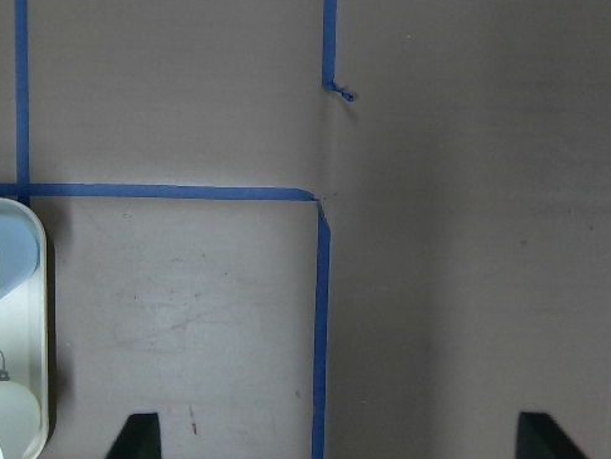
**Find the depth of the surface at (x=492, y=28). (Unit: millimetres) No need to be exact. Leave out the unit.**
449

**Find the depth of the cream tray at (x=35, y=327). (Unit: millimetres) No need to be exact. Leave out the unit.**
472

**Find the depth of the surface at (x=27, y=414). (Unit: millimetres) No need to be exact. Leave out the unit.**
445

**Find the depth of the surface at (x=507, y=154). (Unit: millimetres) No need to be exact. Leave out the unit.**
459

